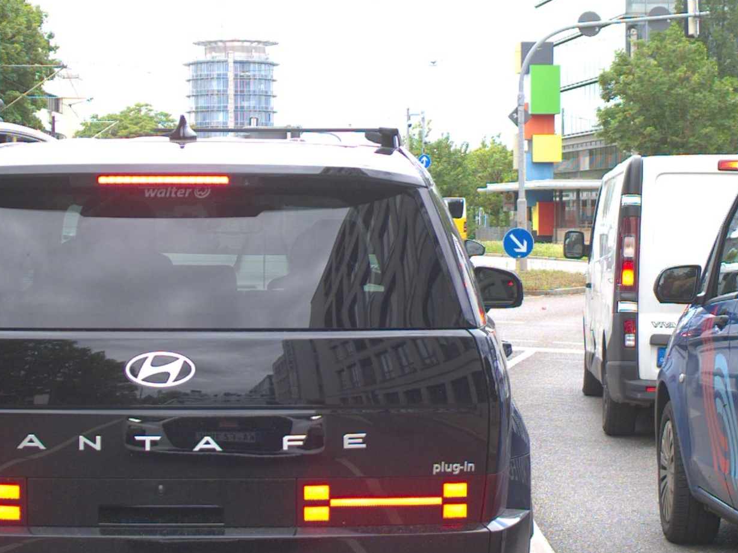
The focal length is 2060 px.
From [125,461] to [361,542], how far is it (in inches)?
23.6

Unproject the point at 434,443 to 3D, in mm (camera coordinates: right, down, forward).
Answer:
(153, 390, 4854)

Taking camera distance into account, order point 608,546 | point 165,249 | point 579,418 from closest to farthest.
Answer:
point 165,249, point 608,546, point 579,418

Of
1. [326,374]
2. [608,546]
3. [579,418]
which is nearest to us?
[326,374]

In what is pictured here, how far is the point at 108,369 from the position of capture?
15.9ft

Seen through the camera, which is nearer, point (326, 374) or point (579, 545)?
point (326, 374)

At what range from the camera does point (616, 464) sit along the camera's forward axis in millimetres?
12745

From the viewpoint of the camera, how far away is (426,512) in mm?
5036

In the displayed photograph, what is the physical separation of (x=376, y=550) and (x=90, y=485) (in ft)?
2.29

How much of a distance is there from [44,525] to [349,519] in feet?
2.39

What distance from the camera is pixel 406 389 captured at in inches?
192

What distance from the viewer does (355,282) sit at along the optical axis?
4.90 meters

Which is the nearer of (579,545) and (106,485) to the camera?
(106,485)

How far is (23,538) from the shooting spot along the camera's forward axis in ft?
16.3

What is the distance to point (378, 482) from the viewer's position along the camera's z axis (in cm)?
498

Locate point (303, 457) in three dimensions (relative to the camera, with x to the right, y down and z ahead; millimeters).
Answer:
(-158, 436, 5020)

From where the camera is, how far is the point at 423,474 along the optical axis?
16.4 ft

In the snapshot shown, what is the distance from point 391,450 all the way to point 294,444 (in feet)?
0.77

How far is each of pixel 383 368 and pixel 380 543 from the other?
427mm

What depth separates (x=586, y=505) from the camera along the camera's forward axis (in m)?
10.9

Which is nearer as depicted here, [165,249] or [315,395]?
[315,395]

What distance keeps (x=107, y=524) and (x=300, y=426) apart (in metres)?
0.51

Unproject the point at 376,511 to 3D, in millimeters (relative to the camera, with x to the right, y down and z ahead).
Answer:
(19, 561, 4953)
